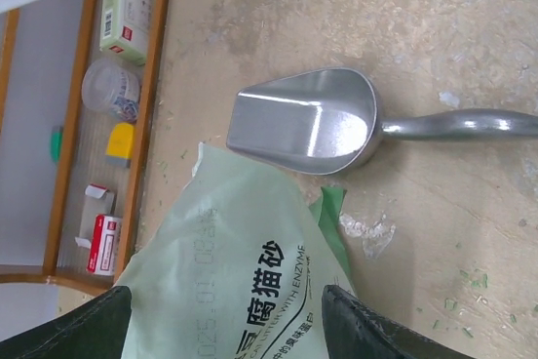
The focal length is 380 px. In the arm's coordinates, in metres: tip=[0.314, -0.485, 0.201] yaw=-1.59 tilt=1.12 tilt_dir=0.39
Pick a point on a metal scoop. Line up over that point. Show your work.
Metal scoop: pixel (314, 123)
Spot straight below the gripper: (225, 293)
Error right in the image ≈ -0.045 m (measured parallel to the ground, though from here the point appears right of the landing spot)
Error up in the image ≈ 0.138 m
Image right, in the arm's axes = (cos(yaw), sin(yaw)) = (cos(-1.59), sin(-1.59)) = (-0.019, -1.000)
Image up, in the arm's axes = (-sin(yaw), cos(yaw)) = (1.000, -0.019)
Move = error right · image right + error up · image up = -0.045 · (-0.019, -1.000) + 0.138 · (1.000, -0.019) = (0.139, 0.042) m
Target = tip + move = (0.314, -0.485) + (0.139, 0.042) = (0.453, -0.443) m
Length of the move = √(0.139² + 0.042²) = 0.145 m
Already lined up (within 0.02 m)? 0.145 ≥ 0.02, so no
